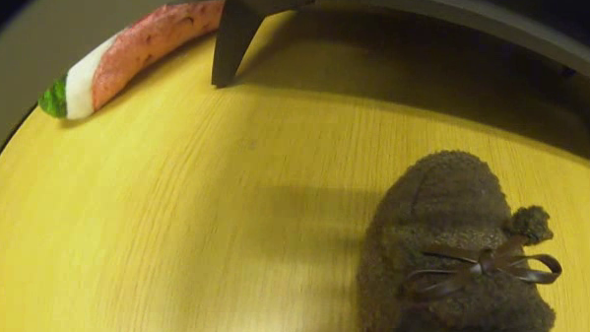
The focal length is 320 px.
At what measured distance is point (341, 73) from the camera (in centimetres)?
26.5

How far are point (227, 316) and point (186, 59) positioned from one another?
26.5 centimetres

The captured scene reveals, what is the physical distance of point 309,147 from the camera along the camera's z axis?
0.701 feet

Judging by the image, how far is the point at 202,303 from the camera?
0.151 meters

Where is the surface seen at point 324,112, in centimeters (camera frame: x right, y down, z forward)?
(2.0, -4.5, 23.4)

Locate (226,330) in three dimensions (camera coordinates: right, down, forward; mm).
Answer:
(-41, 91, 141)

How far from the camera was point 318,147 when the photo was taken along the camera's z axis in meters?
0.213

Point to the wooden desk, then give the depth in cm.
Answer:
(147, 282), 16.0 cm

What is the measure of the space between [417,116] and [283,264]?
16.1 cm

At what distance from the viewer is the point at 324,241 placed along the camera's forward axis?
0.557 feet

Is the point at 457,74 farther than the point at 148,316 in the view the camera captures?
Yes

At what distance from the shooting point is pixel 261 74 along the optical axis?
266 millimetres

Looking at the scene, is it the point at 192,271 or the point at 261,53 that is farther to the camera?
the point at 261,53

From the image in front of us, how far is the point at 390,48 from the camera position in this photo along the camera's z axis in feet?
0.964

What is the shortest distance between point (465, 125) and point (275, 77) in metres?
0.162

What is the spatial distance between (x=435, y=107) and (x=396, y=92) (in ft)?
0.117

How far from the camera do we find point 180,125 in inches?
9.20

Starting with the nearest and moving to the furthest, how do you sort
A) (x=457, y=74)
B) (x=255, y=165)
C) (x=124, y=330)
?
(x=124, y=330)
(x=255, y=165)
(x=457, y=74)
